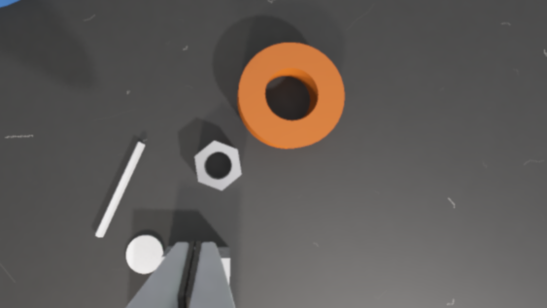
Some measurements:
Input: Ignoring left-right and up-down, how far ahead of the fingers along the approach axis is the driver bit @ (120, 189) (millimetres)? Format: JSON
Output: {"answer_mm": 72}
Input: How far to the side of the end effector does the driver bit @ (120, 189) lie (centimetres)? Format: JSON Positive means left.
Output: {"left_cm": 5.5}
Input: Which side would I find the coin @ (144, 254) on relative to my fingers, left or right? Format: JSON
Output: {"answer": "left"}
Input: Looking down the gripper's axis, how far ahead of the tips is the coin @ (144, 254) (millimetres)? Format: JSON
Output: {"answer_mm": 61}
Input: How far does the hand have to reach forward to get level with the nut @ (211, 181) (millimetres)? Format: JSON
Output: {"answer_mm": 67}
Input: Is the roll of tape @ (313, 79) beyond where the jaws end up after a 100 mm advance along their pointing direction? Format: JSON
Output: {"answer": false}
